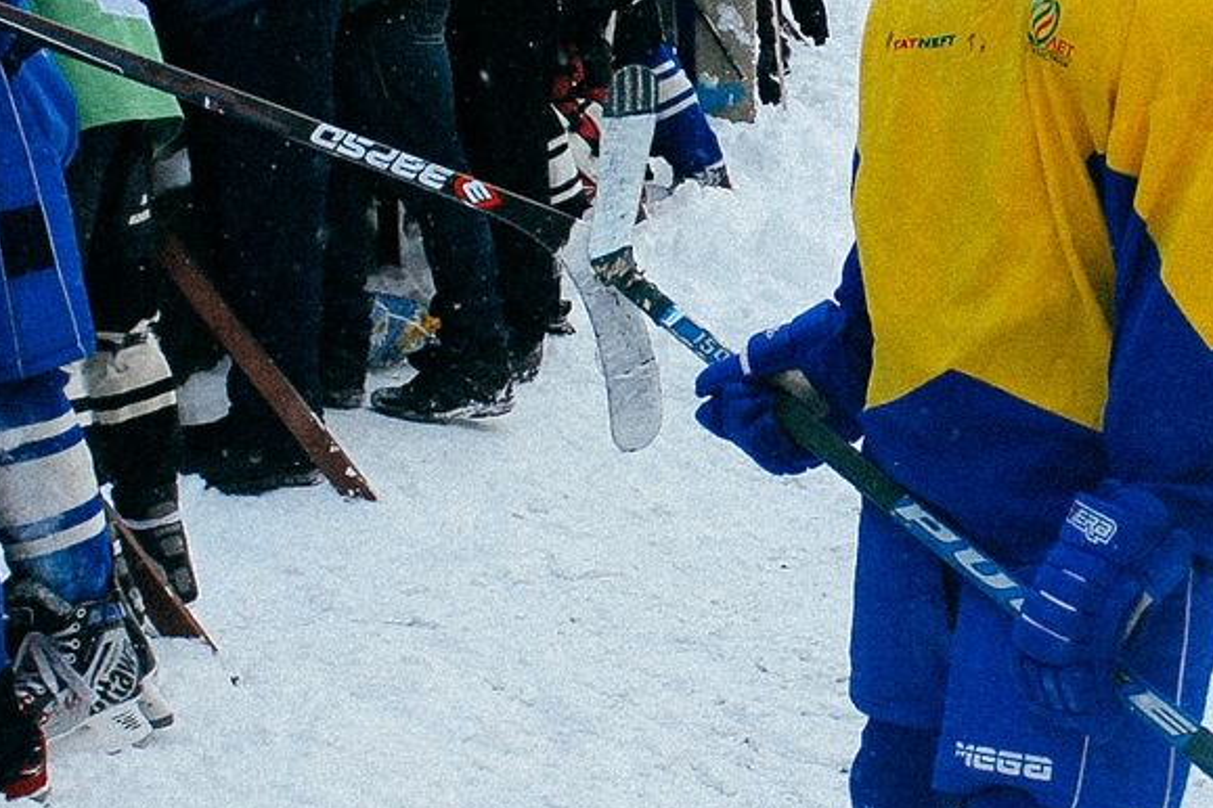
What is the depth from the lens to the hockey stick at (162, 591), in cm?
419.9
